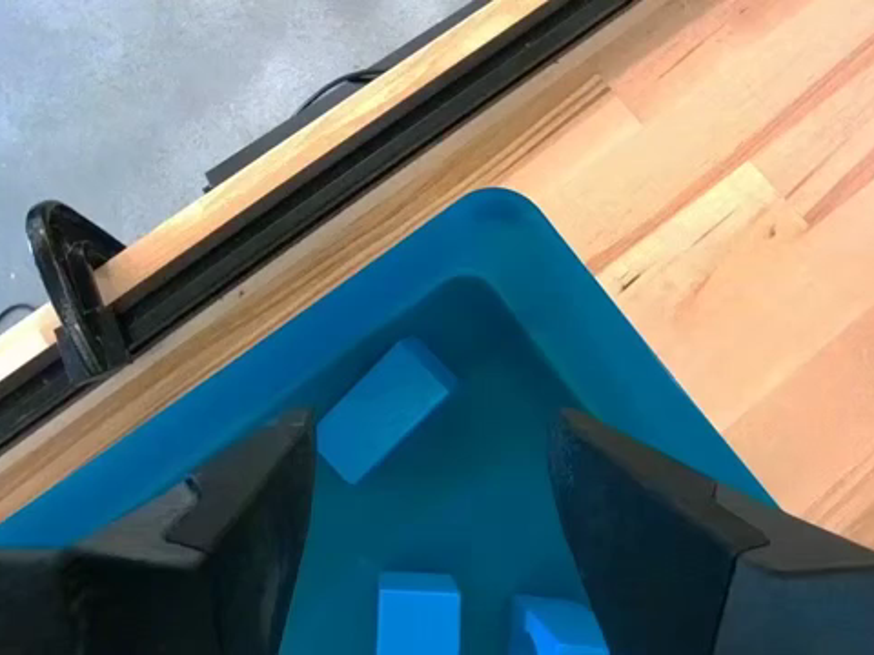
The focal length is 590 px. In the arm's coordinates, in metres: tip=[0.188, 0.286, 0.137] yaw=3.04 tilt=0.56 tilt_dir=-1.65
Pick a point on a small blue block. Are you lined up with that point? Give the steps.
Small blue block: pixel (403, 390)
Where the gripper would land: (417, 451)
Offset right in the image ≈ -0.006 m
Offset up in the image ≈ 0.023 m
Image right, in the arm's axes = (cos(yaw), sin(yaw)) = (cos(3.04), sin(3.04)) = (-0.995, 0.101)
Image up, in the arm's axes = (-sin(yaw), cos(yaw)) = (-0.101, -0.995)
Move = offset right · image right + offset up · image up = -0.006 · (-0.995, 0.101) + 0.023 · (-0.101, -0.995) = (0.004, -0.023) m
Goal = tip + move = (0.188, 0.286) + (0.004, -0.023) = (0.192, 0.263) m
Distance to move = √(0.004² + (-0.023)²) = 0.023 m
Lined up (within 0.02 m)? 0.023 ≥ 0.02, so no
